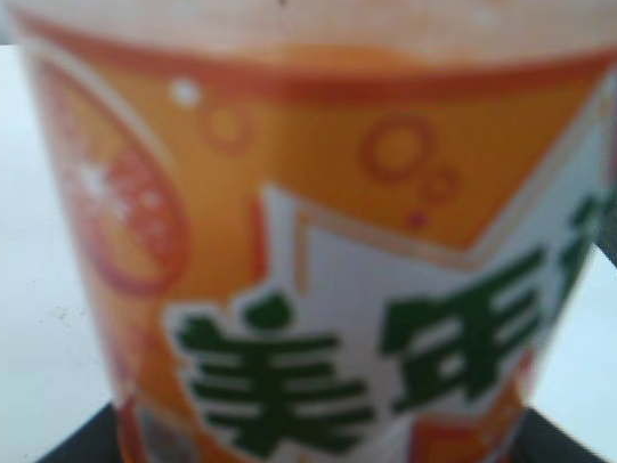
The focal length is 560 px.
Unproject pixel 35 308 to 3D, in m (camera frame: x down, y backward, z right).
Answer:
(0.030, -0.222, -0.108)

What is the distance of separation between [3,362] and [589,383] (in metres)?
0.211

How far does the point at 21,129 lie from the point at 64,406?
0.642ft

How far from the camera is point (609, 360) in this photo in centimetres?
21.6

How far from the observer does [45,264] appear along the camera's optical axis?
0.241 metres

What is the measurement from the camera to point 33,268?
9.39 inches

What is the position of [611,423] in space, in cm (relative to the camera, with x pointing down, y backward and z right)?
(6.6, -19.5, 10.3)

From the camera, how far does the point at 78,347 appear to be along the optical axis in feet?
0.684

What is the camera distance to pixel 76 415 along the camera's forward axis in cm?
18.8

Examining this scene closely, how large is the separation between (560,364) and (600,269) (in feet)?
0.210

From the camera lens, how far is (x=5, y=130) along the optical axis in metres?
0.320

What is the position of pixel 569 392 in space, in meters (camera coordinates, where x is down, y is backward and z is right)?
(0.058, -0.205, 0.093)

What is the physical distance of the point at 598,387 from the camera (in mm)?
207

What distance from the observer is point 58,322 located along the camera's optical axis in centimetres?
21.7

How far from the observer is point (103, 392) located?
195 mm
